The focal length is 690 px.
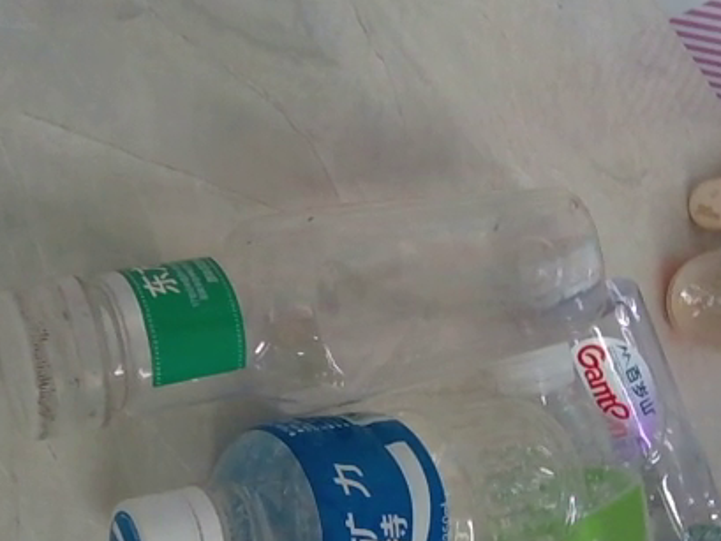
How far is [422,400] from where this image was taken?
251 millimetres

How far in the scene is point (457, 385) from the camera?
0.273 metres

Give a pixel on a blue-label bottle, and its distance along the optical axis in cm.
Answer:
(334,534), 17.7 cm

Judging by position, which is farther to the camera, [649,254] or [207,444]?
[649,254]

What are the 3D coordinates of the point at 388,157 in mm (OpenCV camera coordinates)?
(12, -47, 299)

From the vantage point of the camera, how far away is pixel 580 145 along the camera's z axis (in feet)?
1.295

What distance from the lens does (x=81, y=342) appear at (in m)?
0.161

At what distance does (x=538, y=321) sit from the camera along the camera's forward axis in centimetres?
26.2

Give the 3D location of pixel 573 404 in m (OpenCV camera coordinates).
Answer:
(0.087, 0.055, 0.284)

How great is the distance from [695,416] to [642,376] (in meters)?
0.169

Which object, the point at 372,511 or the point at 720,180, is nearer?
the point at 372,511

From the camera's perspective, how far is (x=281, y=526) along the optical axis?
0.602 feet

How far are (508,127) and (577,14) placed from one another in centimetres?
10.5

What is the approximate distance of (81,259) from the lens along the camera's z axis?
0.208m

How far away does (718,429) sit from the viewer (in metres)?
0.457

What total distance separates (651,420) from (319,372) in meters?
0.184

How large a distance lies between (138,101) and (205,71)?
0.030m

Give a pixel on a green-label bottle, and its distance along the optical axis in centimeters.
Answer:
[297, 314], 19.2 centimeters

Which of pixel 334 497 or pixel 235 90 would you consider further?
pixel 235 90
